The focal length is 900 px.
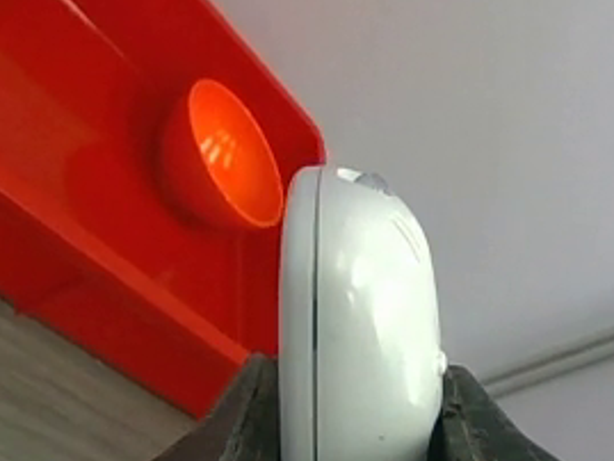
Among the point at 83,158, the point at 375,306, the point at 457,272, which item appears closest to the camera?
the point at 375,306

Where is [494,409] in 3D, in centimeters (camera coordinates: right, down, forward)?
(2.5, 2.4, 11.7)

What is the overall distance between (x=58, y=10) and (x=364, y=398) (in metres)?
0.576

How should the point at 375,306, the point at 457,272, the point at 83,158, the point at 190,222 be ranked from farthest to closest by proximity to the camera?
the point at 457,272
the point at 190,222
the point at 83,158
the point at 375,306

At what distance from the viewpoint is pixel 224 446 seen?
104 mm

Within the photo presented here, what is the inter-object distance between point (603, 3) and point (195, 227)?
14.30 inches

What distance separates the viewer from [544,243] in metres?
0.910

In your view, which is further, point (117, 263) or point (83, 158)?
point (83, 158)

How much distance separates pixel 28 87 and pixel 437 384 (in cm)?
49.8

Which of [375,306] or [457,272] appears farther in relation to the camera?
[457,272]

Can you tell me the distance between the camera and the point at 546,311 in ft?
3.283

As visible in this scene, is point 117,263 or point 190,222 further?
point 190,222

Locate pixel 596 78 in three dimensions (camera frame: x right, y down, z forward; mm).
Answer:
(248, -129, 754)

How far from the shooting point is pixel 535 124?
790mm

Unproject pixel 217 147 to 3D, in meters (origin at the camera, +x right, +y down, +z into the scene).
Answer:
(-0.063, -0.059, 0.659)

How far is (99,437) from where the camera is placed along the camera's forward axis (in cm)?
49.1

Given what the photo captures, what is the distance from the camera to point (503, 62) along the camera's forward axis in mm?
741

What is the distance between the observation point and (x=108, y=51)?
2.149 ft

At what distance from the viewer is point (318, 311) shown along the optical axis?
9.8cm

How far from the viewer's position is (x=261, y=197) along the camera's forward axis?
26.15 inches

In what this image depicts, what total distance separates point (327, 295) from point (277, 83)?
0.624 metres

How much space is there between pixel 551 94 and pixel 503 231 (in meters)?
0.176
